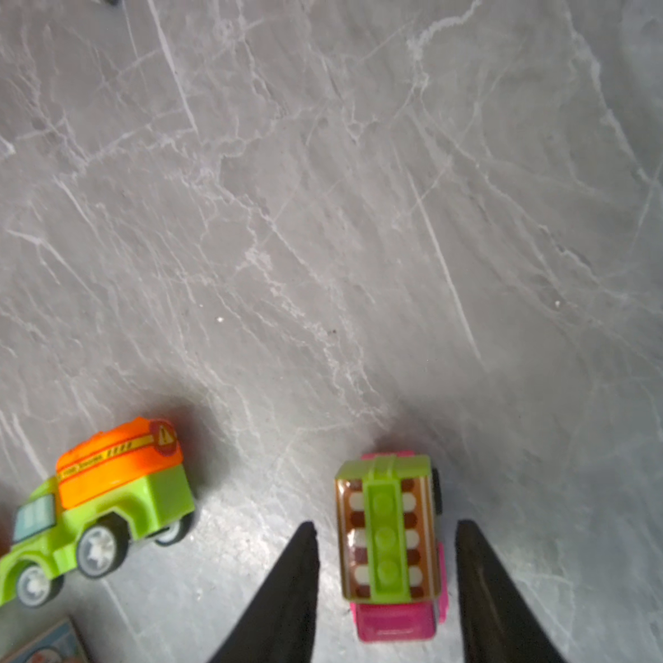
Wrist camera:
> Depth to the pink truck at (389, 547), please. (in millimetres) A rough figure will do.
about 94 mm
